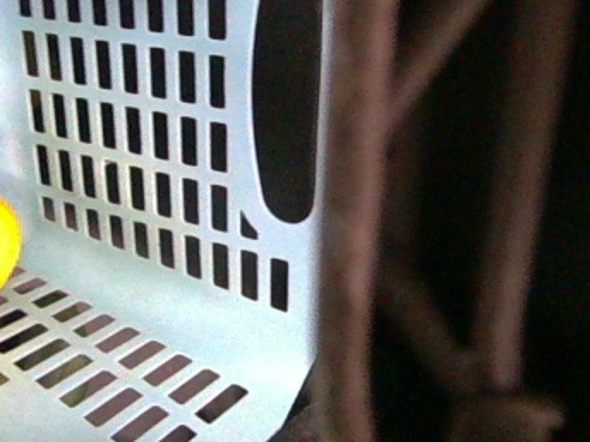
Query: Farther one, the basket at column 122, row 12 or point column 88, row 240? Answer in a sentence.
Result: Between the basket at column 122, row 12 and point column 88, row 240, the more distant from the lens is point column 88, row 240.
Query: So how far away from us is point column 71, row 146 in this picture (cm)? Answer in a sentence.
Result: The distance from the camera to point column 71, row 146 is 30.6cm.
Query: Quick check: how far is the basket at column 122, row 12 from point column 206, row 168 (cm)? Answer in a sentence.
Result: The estimated distance from point column 206, row 168 to the basket at column 122, row 12 is 6.9cm.
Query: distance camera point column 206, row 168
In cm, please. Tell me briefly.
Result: From the lens, point column 206, row 168 is about 27.4cm away.
